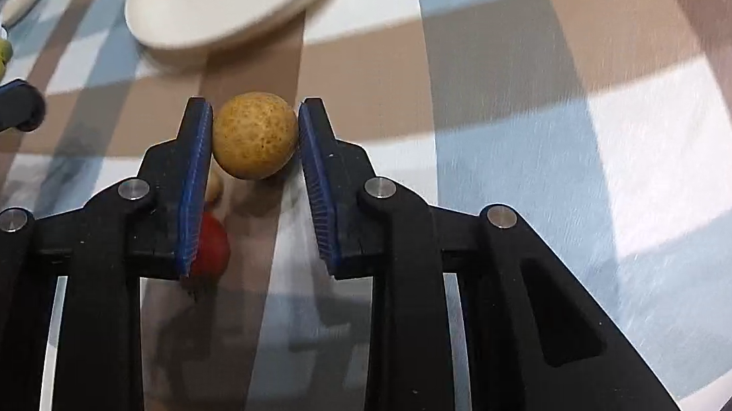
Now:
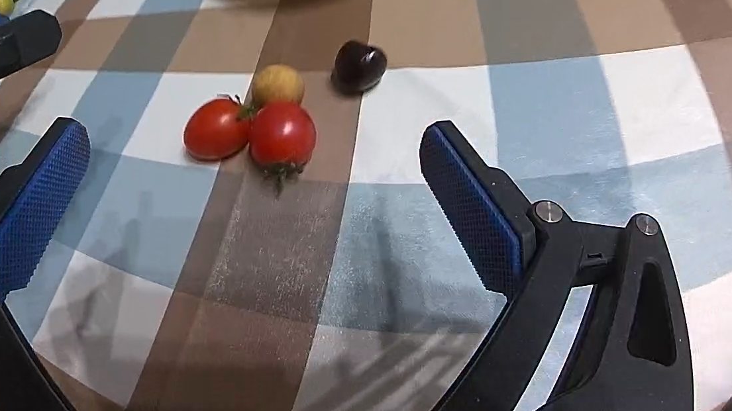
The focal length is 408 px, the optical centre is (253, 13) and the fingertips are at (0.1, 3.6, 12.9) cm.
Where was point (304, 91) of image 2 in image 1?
[222, 188]
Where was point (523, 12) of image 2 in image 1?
[485, 46]
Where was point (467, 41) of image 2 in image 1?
[412, 99]
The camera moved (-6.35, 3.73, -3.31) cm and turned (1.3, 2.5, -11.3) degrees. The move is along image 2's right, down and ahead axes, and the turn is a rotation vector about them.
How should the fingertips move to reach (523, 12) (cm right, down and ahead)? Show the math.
Match in image 1: (485, 46)
Lens distortion: too large to triangulate
Estimated depth: about 19.5 cm
Right of the camera: about 15.4 cm
Down from the camera: about 0.0 cm
Offset = (right, down, depth) - fingertips = (15.4, 0.0, 19.5) - (0.1, 3.6, 12.9) = (15.3, -3.6, 6.6) cm
Is that point where the fingertips would close? no
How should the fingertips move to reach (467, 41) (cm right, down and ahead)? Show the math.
Match in image 1: (412, 99)
Lens distortion: too large to triangulate
Estimated depth: about 19.7 cm
Right of the camera: about 11.5 cm
Down from the camera: about 1.5 cm
Offset = (right, down, depth) - fingertips = (11.5, 1.5, 19.7) - (0.1, 3.6, 12.9) = (11.4, -2.1, 6.8) cm
Is that point where the fingertips would close? no
